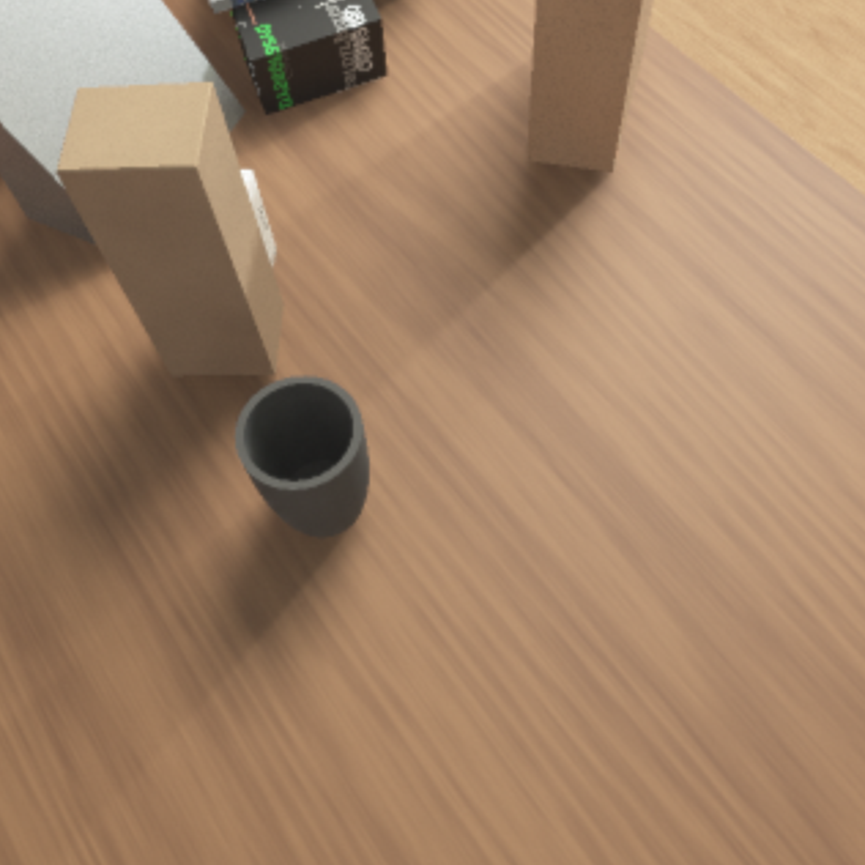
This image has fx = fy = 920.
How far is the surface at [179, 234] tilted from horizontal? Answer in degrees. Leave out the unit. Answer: 90
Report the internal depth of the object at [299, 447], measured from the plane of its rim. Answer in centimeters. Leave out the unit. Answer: 6.2
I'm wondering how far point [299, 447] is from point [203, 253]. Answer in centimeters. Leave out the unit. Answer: 9.9
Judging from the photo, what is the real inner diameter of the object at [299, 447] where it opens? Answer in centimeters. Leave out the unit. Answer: 4.7
